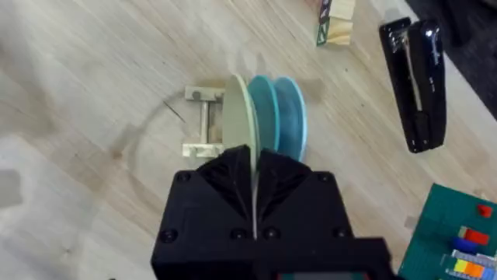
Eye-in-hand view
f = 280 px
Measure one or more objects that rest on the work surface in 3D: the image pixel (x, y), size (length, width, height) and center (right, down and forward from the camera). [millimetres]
1. black stapler: [413, 53]; [177, 36, 61]; [217, -67, 360] mm

